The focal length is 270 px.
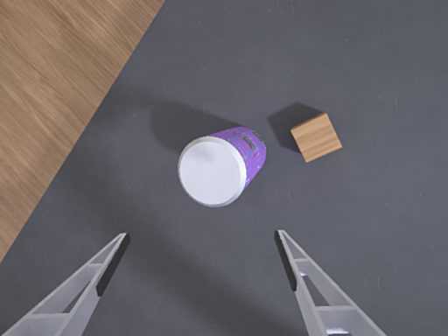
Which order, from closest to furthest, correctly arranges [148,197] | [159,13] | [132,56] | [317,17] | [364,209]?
[317,17]
[364,209]
[159,13]
[132,56]
[148,197]

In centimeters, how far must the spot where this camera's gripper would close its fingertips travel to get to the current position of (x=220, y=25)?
27.8

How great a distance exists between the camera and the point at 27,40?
1.296 m

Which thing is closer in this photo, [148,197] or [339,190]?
[339,190]

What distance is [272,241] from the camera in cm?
36.6

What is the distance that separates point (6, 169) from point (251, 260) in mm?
1748

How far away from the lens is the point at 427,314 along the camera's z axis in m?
0.326

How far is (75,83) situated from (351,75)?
1.324 metres

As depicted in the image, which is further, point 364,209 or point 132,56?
point 132,56

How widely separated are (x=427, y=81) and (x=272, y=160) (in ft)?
0.593

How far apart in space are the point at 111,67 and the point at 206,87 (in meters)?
1.029

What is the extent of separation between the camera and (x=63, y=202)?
0.470 meters

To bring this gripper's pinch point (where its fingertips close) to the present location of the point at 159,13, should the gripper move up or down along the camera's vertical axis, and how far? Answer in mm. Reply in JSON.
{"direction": "up", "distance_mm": 237}

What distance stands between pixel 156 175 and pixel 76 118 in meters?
1.134

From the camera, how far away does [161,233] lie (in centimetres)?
42.0

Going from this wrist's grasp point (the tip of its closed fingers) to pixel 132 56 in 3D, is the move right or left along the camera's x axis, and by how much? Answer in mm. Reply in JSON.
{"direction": "left", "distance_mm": 115}

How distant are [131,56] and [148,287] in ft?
1.208

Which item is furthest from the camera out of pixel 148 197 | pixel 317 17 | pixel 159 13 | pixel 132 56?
pixel 148 197

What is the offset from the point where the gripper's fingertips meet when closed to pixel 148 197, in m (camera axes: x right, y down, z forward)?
(-0.104, 0.009, 0.269)

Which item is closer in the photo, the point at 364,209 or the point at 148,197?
the point at 364,209

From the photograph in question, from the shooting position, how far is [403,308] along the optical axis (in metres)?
0.333

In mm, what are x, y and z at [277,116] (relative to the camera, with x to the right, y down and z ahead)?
(66, -64, 327)

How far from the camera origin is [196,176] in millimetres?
242

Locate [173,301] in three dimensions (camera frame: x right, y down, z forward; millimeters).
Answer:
(-84, 223, 443)

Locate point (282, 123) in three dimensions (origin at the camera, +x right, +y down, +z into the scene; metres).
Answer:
(0.072, -0.055, 0.328)

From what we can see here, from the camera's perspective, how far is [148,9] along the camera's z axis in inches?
42.51

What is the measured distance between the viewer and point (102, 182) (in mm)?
433
